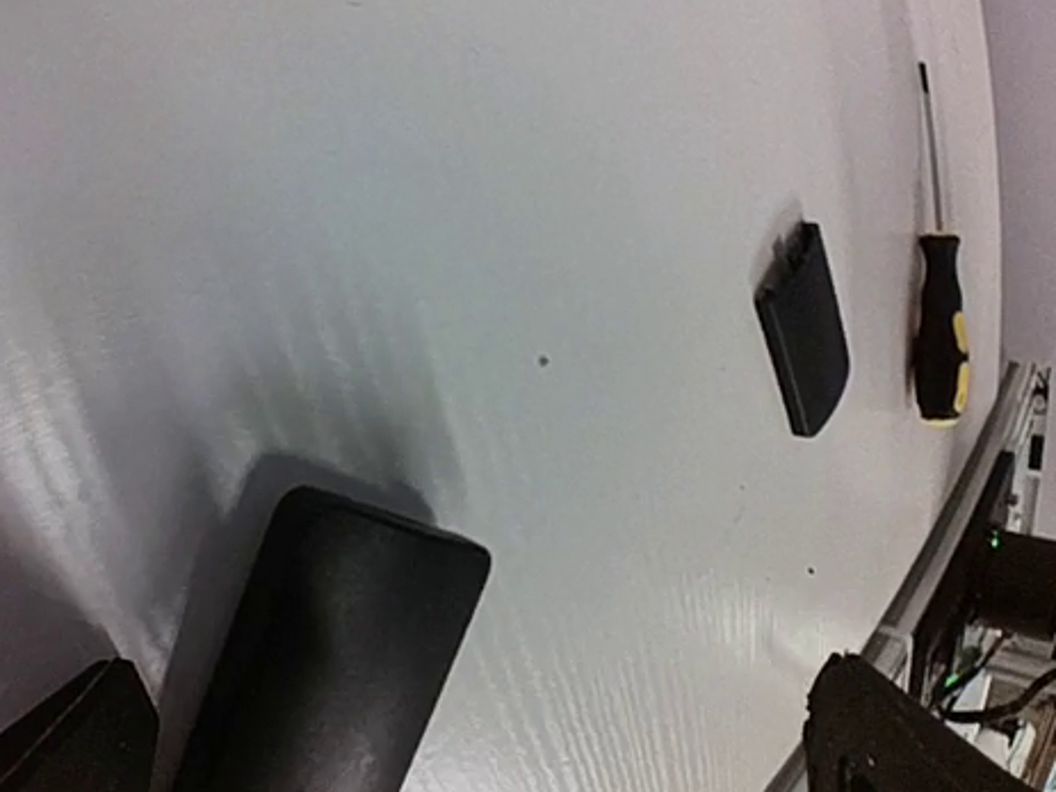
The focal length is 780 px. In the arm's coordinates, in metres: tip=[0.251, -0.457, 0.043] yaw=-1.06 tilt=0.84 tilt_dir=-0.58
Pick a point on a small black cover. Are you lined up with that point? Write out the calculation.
Small black cover: pixel (799, 309)
Spot straight below the gripper: (365, 655)
Offset right in the image ≈ 0.149 m
Offset up in the image ≈ 0.044 m
Image right, in the arm's axes = (cos(yaw), sin(yaw)) = (cos(-1.06), sin(-1.06)) = (0.489, -0.872)
Image up, in the arm's axes = (-sin(yaw), cos(yaw)) = (0.872, 0.489)
Move = offset right · image right + offset up · image up = 0.149 · (0.489, -0.872) + 0.044 · (0.872, 0.489) = (0.111, -0.108) m
Goal = tip + move = (0.251, -0.457) + (0.111, -0.108) = (0.362, -0.565) m
Distance to move = √(0.111² + (-0.108)²) = 0.155 m
Lined up (within 0.02 m)? 0.155 ≥ 0.02, so no
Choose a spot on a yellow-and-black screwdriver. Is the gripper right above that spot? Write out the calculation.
Yellow-and-black screwdriver: pixel (940, 348)
Spot straight below the gripper: (365, 655)
Offset right in the image ≈ 0.282 m
Offset up in the image ≈ 0.021 m
Image right, in the arm's axes = (cos(yaw), sin(yaw)) = (cos(-1.06), sin(-1.06)) = (0.489, -0.872)
Image up, in the arm's axes = (-sin(yaw), cos(yaw)) = (0.872, 0.489)
Move = offset right · image right + offset up · image up = 0.282 · (0.489, -0.872) + 0.021 · (0.872, 0.489) = (0.156, -0.236) m
Goal = tip + move = (0.251, -0.457) + (0.156, -0.236) = (0.407, -0.693) m
Distance to move = √(0.156² + (-0.236)²) = 0.283 m
Lined up (within 0.02 m)? 0.283 ≥ 0.02, so no
